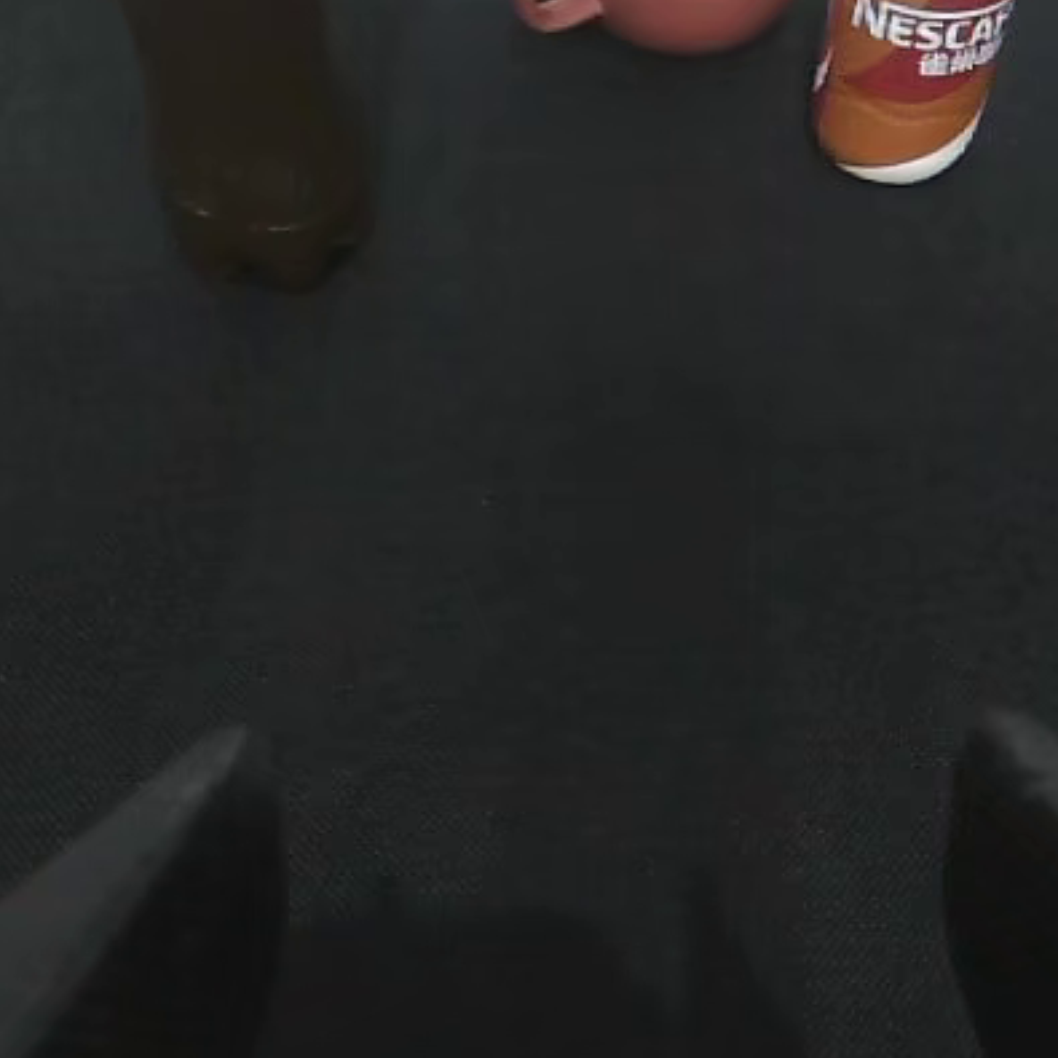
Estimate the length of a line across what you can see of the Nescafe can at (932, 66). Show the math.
Actual size ≈ 4.9 cm
Edge pixels: (824, 46), (995, 78)
Apparent size = √((995 − 824)² + (78 − 46)²) = 174 px
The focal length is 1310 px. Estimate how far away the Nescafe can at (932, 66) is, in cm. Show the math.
Depth = focal length × actual size ÷ apparent size = 1310 × 4.9 ÷ 174 = 36.9 cm
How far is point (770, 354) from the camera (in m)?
0.341
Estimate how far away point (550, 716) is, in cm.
27.8
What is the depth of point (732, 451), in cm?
32.2
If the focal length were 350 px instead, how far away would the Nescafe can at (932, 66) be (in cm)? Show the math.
Depth = focal length × actual size ÷ apparent size = 350 × 4.9 ÷ 174 = 9.9 cm
